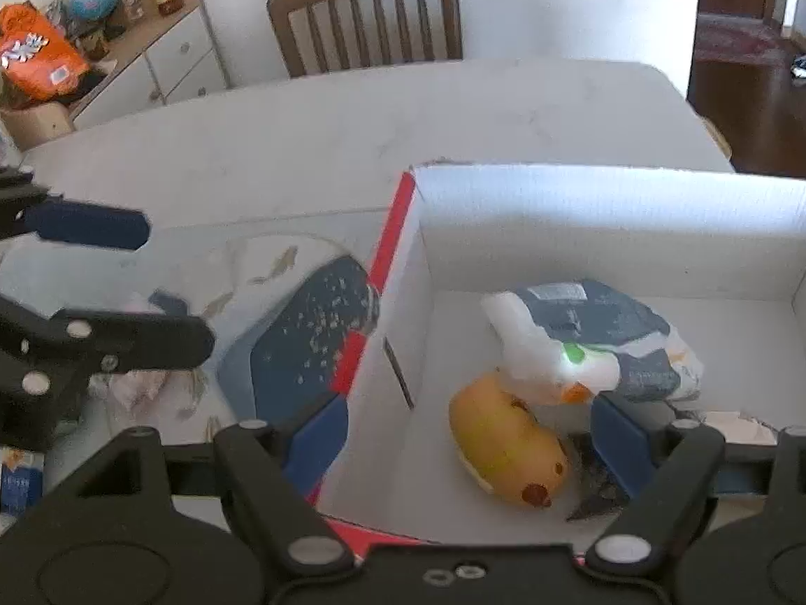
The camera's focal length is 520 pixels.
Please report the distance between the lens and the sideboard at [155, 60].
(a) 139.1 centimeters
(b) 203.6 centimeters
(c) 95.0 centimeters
c
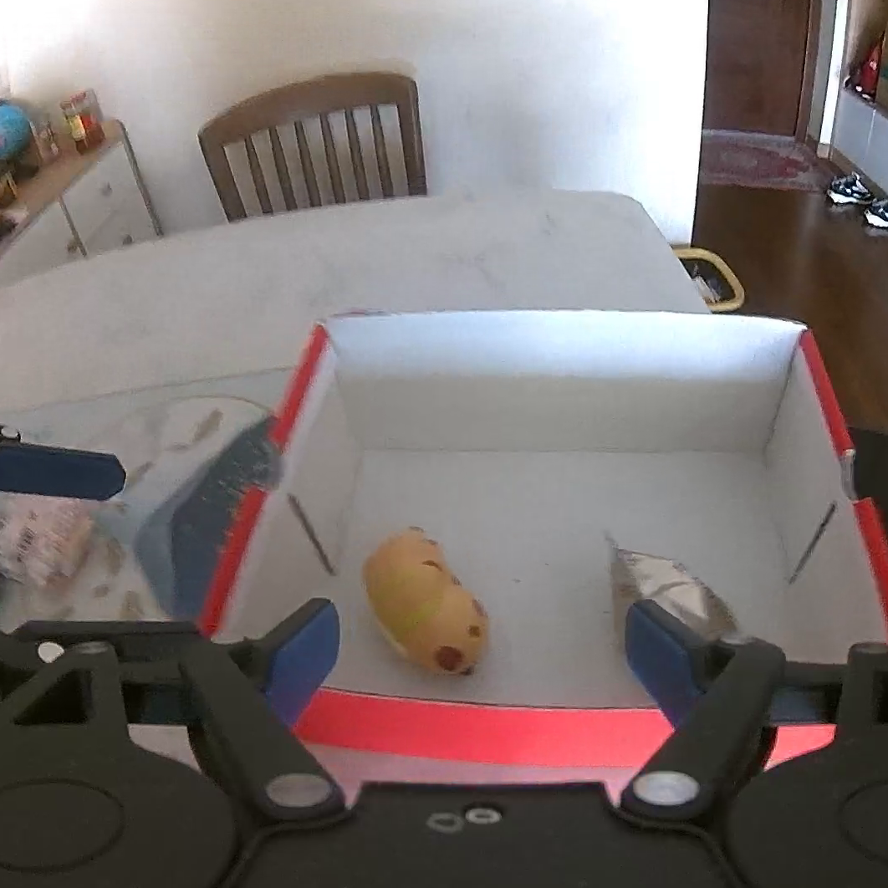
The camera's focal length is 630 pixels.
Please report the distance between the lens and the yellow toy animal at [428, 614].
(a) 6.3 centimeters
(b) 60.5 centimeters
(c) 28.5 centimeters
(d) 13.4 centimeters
c
